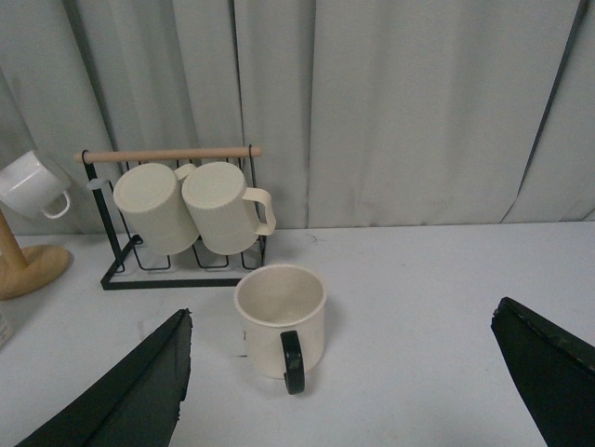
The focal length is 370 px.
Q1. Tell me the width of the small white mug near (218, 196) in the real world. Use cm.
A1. 8.8 centimetres

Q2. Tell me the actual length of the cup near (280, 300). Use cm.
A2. 11.9 centimetres

